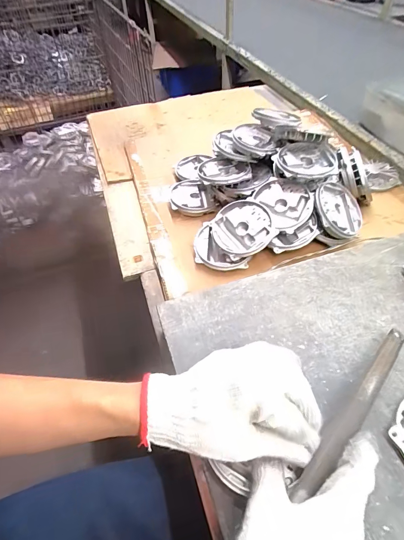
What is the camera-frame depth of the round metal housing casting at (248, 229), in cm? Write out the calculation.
Edges: (216, 244), (269, 213)
True size across the line of sight ≈ 11.0 cm
Size in the image = √((269 - 216)² + (244 - 213)²) = 61 px
Focal length ≈ 330 px
Distance from the camera = focal length · true size / size in the image = 330 · 11.0 / 61 = 59.5 cm
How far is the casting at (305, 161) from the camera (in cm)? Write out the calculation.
Edges: (274, 162), (337, 156)
True size across the line of sight ≈ 11.6 cm
Size in the image = √((337 - 274)² + (162 - 156)²) = 63 px
Distance from the camera = focal length · true size / size in the image = 330 · 11.6 / 63 = 60.8 cm
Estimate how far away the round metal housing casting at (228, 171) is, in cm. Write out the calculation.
Edges: (198, 171), (251, 171)
True size across the line of sight ≈ 10.9 cm
Size in the image = 251 - 198 = 53 px
Distance from the camera = focal length · true size / size in the image = 330 · 10.9 / 53 = 67.9 cm
